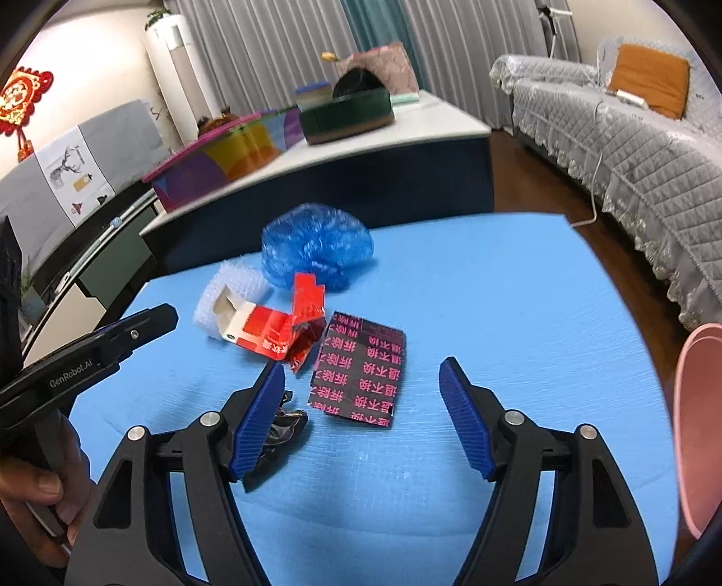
What distance separates the spot at pixel 554,421 from the camera? Measure in cm. No need to be exact.
12
Which one is more distant from the lens: the spot at pixel 143,279 or the spot at pixel 322,214?
spot at pixel 143,279
Compute the depth of the spot at pixel 514,138 in camera coordinates. Measure in cm. No need to be exact.
139
Which object has the greater depth, the spot at pixel 544,405 or the spot at pixel 182,107?
spot at pixel 182,107
Can you measure the spot at pixel 322,214 to the spot at pixel 544,405? Measure in cm. No need to be exact.
23
Would the spot at pixel 145,286 be more than 100 cm from the camera in this shot? Answer yes or no.
No.
Measure the spot at pixel 182,107 to the spot at pixel 143,279, straight line. Measure in cm. No need to be exact.
123
